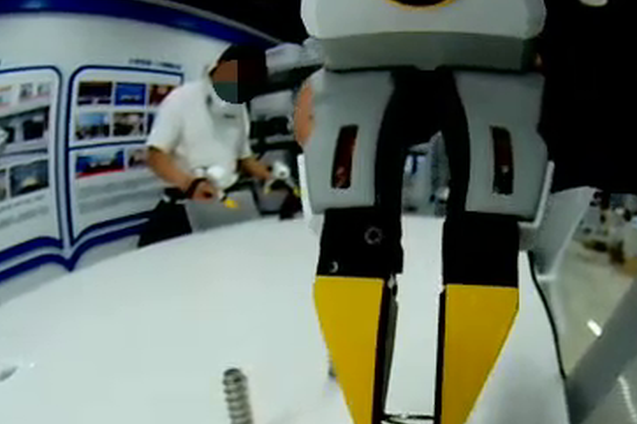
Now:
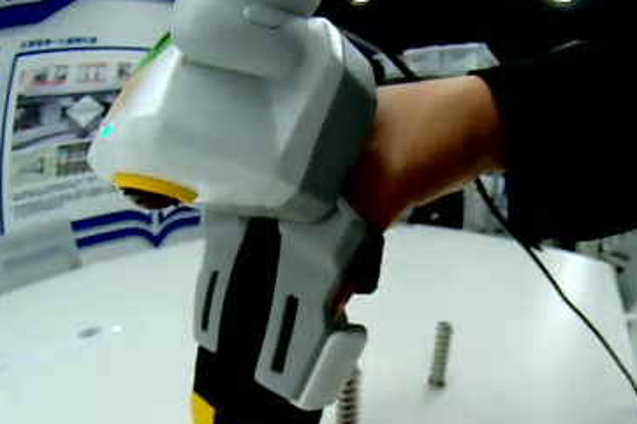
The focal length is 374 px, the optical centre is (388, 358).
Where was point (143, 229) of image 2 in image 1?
[55, 255]
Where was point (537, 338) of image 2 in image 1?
hidden
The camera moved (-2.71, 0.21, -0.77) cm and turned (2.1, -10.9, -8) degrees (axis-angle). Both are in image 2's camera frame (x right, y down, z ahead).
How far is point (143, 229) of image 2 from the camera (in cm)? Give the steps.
In image 1: (55, 255)
Lens distortion: too large to triangulate
Depth ≈ 175.5 cm
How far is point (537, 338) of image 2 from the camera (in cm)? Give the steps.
In image 1: hidden, so can't triangulate
Depth ≈ 45.9 cm
